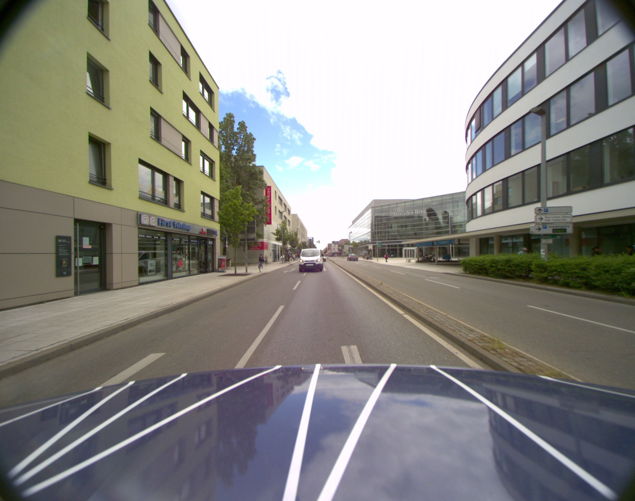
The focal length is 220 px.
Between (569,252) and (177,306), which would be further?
(569,252)

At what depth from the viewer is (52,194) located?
23.4 ft

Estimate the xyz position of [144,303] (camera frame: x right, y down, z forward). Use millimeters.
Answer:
(-6002, 1744, 7683)

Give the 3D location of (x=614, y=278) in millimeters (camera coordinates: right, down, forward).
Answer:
(9657, 839, 7293)

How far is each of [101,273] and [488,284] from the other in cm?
1851

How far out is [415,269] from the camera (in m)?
25.0

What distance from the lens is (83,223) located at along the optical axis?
8.10 meters

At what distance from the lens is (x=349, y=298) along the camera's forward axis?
881 cm

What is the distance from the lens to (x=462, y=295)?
9358 mm

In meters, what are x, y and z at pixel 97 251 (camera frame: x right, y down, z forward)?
(-9.69, -0.06, 9.78)

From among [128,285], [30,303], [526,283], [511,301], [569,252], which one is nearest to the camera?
[30,303]

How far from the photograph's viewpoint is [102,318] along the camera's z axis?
238 inches

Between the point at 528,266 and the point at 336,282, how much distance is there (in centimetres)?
958

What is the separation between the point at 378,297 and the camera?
811cm

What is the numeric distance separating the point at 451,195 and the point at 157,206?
62028 mm

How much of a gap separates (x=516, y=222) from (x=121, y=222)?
23.0 metres

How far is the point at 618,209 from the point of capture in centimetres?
1016

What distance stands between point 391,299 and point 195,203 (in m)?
14.2

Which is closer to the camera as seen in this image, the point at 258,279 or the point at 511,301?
the point at 511,301

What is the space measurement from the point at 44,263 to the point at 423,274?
21.3 meters

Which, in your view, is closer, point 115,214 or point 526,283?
point 115,214

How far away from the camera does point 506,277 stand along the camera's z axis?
455 inches

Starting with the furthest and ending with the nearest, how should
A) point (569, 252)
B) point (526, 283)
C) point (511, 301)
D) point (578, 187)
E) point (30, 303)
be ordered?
point (578, 187) → point (569, 252) → point (526, 283) → point (511, 301) → point (30, 303)
